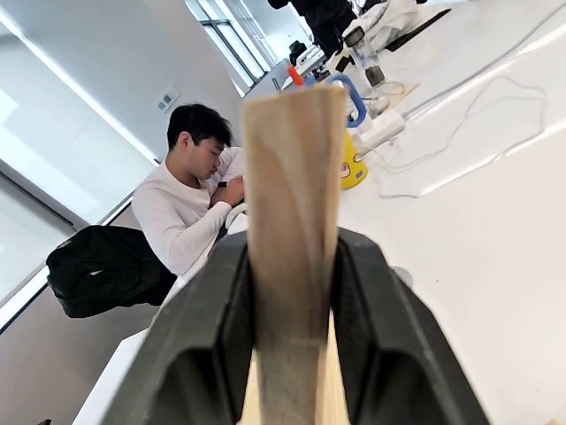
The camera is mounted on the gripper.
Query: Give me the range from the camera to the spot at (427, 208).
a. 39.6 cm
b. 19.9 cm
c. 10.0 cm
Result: a. 39.6 cm
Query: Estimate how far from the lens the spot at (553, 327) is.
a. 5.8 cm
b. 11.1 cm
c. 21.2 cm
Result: c. 21.2 cm
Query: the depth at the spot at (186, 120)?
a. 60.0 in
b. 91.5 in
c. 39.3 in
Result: c. 39.3 in
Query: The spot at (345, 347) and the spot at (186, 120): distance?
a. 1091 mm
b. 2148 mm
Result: a. 1091 mm
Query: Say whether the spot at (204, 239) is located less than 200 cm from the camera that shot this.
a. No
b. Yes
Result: b. Yes
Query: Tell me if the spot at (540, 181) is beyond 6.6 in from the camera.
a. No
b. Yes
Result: b. Yes
